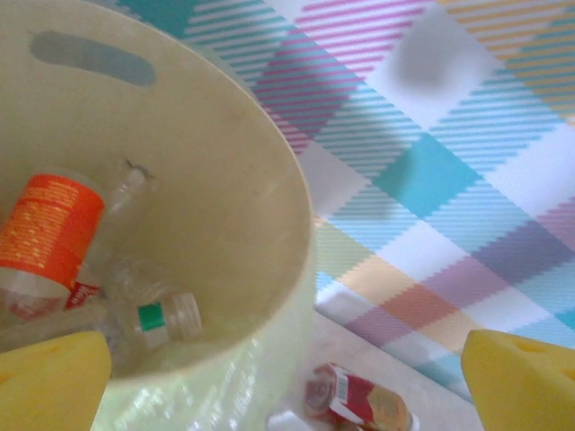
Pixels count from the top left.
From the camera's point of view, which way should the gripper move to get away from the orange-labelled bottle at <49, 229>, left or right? Right.
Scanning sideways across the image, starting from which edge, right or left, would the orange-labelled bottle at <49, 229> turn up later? Right.
